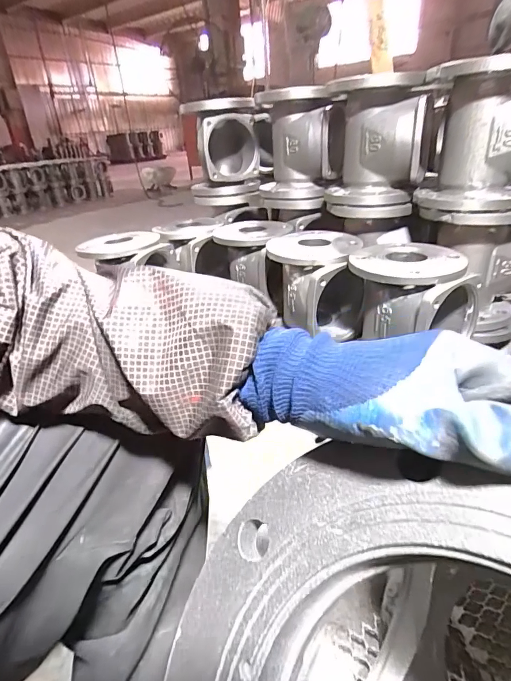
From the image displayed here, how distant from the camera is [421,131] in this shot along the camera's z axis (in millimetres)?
733

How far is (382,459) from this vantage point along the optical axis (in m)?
0.219

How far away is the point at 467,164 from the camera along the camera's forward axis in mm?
670

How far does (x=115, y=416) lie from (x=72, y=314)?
6.7 cm

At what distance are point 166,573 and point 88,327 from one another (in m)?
0.240

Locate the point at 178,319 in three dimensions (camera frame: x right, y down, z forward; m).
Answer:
(-0.043, -0.012, 0.226)

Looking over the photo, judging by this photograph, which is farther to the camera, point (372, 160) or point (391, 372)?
point (372, 160)

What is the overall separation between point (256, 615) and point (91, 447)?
15.1 cm

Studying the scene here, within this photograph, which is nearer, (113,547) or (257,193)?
(113,547)

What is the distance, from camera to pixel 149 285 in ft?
0.806

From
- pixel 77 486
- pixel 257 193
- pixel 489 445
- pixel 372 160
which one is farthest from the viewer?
pixel 257 193

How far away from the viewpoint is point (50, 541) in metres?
0.273

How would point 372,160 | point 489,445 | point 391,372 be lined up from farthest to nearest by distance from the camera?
point 372,160 → point 391,372 → point 489,445

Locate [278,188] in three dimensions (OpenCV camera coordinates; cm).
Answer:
(5.4, -35.8, 95.3)

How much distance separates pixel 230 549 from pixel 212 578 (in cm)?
2.1

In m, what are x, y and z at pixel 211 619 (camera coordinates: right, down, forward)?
(-0.027, 0.168, 0.241)

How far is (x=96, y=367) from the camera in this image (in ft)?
0.773

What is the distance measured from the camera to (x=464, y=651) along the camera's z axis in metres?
0.500

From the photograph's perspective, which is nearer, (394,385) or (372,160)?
(394,385)

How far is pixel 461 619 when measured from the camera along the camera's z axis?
0.534 m

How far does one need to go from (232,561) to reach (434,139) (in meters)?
0.944

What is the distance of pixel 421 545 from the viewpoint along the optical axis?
19.1 cm

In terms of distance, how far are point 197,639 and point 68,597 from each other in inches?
4.45
